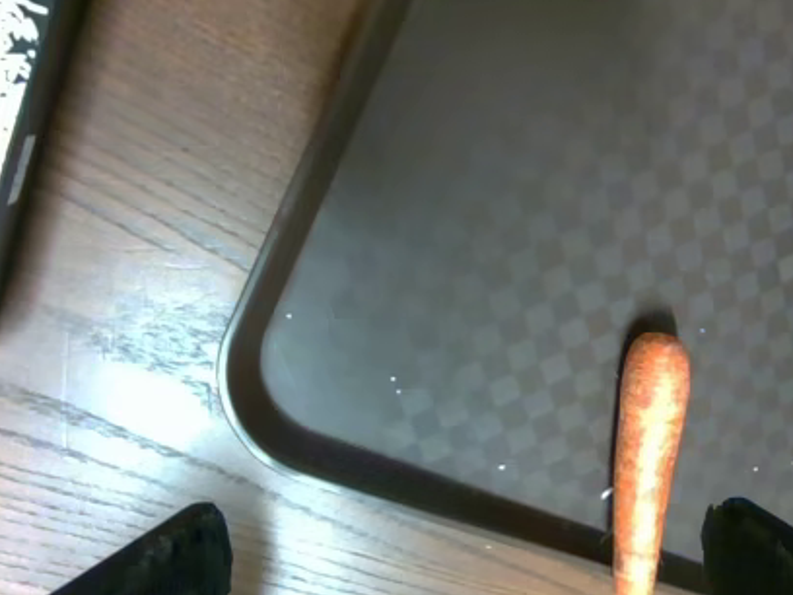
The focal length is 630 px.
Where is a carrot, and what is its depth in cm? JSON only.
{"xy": [655, 360], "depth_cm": 27.9}
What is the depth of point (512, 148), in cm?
25.5
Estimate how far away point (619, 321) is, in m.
0.284
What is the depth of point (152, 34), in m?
0.216
